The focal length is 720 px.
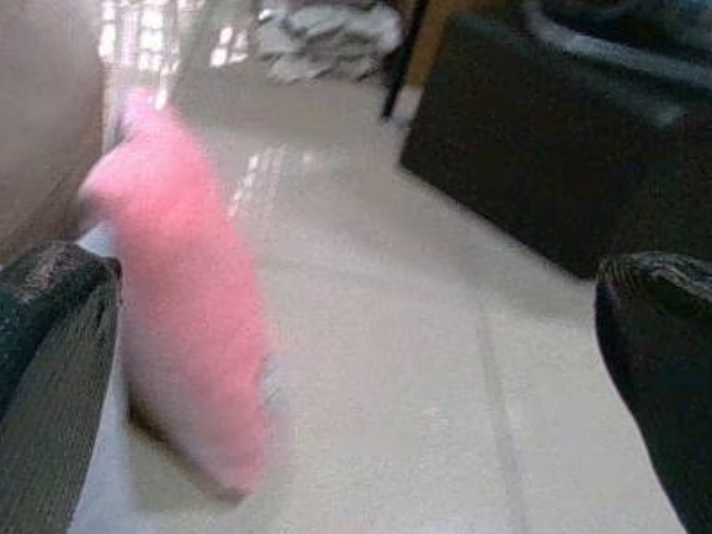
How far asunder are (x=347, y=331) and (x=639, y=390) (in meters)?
0.820

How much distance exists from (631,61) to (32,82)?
2.547ft

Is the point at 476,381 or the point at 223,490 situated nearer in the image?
the point at 223,490

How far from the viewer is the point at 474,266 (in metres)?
1.061

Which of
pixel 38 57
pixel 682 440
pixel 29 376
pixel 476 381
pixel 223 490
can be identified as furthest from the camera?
pixel 476 381

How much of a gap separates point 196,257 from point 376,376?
0.352 m

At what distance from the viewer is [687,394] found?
0.276 ft

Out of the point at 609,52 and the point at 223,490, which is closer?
the point at 223,490

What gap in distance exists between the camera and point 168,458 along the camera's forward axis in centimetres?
72.5

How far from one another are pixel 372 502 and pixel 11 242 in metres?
0.466

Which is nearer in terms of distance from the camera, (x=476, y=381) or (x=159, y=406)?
(x=159, y=406)

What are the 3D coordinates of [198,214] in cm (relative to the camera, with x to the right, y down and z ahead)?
(-13.2, -4.4, 59.7)

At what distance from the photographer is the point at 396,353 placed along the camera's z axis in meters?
0.910

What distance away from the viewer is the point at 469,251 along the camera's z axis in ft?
3.555

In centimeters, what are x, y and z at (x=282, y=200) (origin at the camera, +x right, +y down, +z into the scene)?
(-11.1, -9.9, 106.9)

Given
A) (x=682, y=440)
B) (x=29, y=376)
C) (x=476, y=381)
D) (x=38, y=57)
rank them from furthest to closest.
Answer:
(x=476, y=381) → (x=38, y=57) → (x=682, y=440) → (x=29, y=376)

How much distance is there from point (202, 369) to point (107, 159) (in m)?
0.200

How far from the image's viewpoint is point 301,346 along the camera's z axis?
2.884ft

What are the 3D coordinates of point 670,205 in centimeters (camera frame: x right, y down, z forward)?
(43.6, -8.7, 103.1)

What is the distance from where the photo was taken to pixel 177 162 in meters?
0.606

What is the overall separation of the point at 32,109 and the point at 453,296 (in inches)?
24.65

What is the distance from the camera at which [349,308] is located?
3.081 feet

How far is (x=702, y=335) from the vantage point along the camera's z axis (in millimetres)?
80
